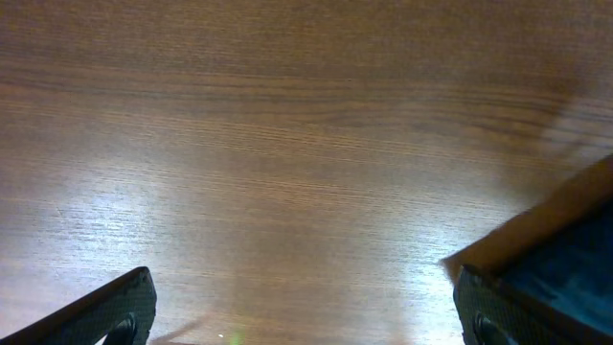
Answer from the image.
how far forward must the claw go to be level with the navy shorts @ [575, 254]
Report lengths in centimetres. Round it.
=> 15
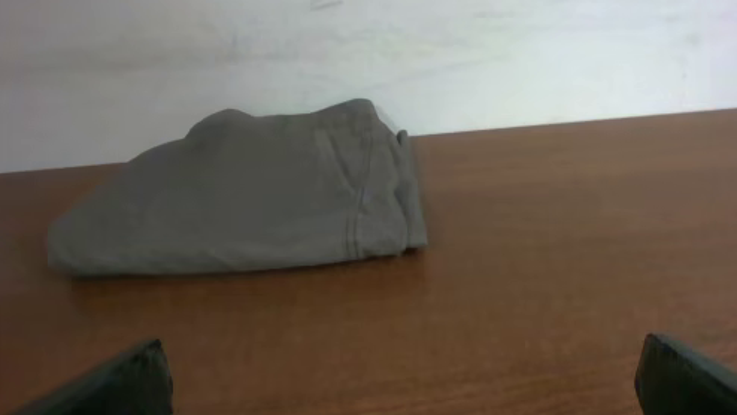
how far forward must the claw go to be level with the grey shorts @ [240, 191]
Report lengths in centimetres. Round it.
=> 34
